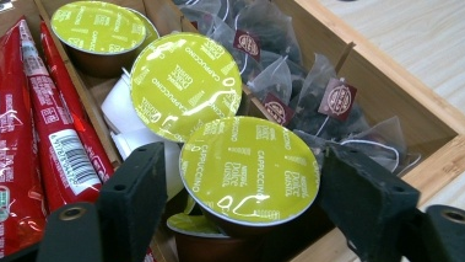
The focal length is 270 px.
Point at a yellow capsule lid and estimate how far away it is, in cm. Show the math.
Location: (248, 166)
Endpoints: (180, 171), (318, 171)
Size in pixels = 318 - 180 = 138 px
Actual size ≈ 4.5 cm
Depth = focal length · actual size / size in pixels = 270 · 4.5 / 138 = 8.8 cm
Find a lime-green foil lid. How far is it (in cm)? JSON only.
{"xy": [95, 26], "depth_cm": 16.2}
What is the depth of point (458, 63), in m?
0.242
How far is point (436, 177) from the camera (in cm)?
10.8
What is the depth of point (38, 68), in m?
0.145
